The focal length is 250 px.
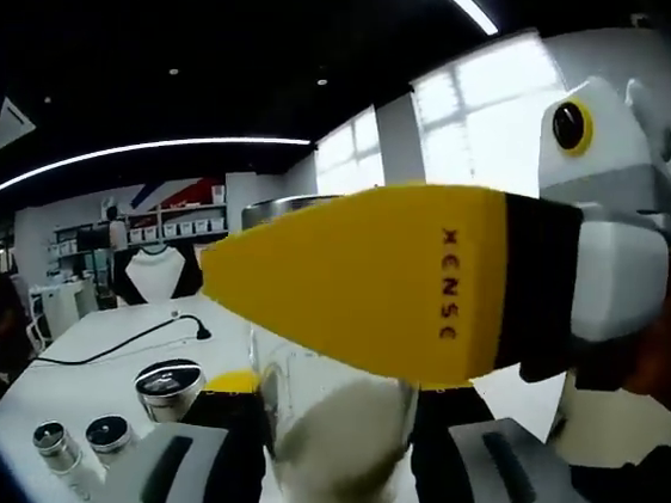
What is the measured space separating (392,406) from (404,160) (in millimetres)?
3019

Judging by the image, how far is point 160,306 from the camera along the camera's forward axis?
2.731ft

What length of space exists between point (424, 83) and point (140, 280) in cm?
316.4

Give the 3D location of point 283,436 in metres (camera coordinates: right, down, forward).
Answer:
(-0.020, 0.068, 0.073)

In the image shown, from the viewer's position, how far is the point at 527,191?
1.645 metres

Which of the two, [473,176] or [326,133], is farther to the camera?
[326,133]

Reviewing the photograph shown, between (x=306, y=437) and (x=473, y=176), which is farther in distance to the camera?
(x=473, y=176)

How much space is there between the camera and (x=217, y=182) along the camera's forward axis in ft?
15.952

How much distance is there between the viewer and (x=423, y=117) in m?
2.447

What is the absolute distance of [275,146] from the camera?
4674 millimetres

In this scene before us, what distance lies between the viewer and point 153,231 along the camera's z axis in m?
4.018

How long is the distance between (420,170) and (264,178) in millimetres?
3879

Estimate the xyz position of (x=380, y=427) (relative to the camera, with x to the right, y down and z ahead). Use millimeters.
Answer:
(15, 61, 71)

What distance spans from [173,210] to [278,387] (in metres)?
5.378

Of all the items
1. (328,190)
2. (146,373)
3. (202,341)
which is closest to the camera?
(146,373)

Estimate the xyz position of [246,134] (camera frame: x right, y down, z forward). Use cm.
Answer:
(-148.7, -196.3, 370.3)

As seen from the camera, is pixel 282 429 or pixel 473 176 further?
pixel 473 176

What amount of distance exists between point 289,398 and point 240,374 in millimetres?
38

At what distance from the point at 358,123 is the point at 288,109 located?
1.074 m

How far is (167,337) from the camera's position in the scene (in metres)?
0.498

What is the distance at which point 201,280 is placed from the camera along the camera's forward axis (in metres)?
1.106

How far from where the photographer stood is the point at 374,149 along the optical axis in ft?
10.491

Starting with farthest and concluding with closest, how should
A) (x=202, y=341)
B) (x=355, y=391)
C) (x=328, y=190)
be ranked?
(x=328, y=190), (x=202, y=341), (x=355, y=391)
